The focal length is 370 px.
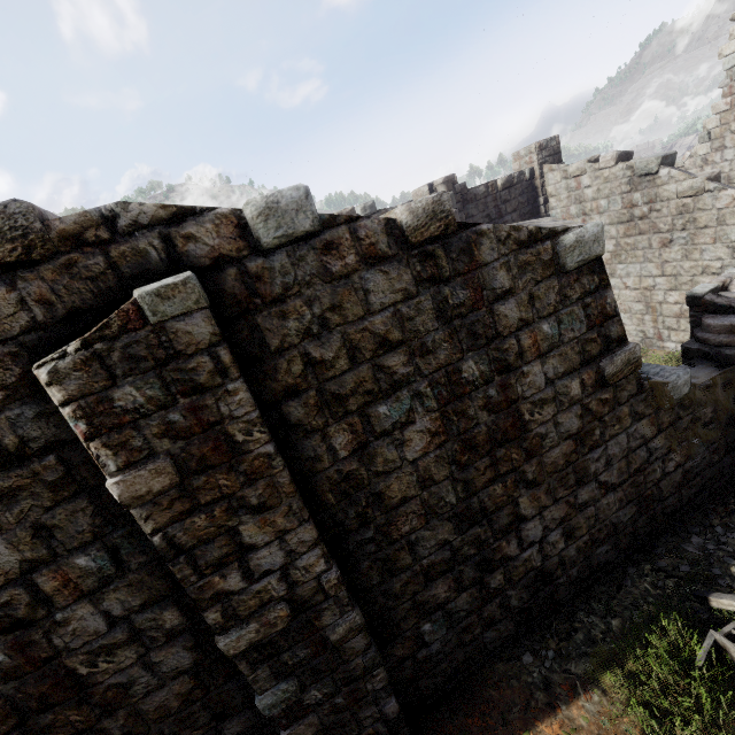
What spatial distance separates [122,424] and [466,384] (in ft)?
11.9

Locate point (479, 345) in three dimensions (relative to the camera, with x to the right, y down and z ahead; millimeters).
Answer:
(1382, -276, 4535)

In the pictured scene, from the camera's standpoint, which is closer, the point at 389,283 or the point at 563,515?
the point at 389,283

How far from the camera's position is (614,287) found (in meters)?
14.0

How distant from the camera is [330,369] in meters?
3.92

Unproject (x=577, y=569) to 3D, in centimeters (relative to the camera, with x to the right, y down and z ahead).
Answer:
(349, 336, 612)

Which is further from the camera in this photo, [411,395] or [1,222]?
[411,395]

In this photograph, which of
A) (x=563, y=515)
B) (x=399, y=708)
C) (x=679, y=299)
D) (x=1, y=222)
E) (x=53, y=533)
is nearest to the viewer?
(x=1, y=222)

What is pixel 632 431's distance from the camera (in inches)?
232

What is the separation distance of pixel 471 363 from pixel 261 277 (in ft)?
8.70

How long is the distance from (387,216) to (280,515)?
3308 millimetres

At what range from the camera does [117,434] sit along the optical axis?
2984 millimetres

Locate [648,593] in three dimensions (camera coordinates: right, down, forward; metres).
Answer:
(4.57, 3.67, 5.98)

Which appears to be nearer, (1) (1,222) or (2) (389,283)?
(1) (1,222)

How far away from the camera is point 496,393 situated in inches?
188

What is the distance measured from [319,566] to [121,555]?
1.94 meters

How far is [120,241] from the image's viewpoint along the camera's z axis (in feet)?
10.0

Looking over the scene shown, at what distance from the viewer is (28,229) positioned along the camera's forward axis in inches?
109

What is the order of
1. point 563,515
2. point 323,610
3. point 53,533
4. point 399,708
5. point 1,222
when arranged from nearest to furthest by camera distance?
point 1,222, point 53,533, point 323,610, point 399,708, point 563,515

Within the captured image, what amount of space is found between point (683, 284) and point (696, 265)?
0.68 metres

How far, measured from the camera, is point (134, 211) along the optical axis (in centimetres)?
304

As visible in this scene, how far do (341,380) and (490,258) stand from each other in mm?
2277

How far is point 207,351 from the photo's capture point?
3090 millimetres
